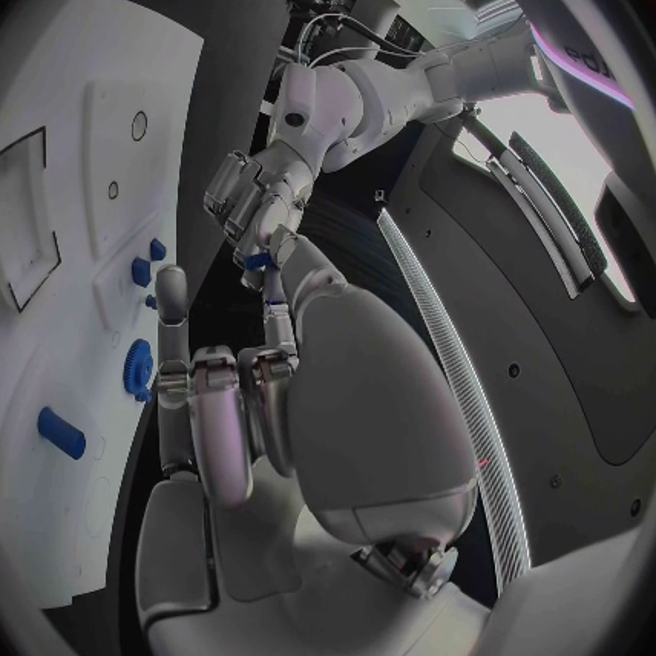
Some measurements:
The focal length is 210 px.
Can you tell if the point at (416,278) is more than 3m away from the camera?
no
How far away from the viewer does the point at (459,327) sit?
1.41m
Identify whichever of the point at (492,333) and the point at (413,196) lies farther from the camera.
the point at (413,196)
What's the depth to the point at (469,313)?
1.33m
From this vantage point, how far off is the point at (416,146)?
2.14m
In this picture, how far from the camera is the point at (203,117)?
0.20m
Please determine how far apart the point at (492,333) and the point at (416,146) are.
2.14m
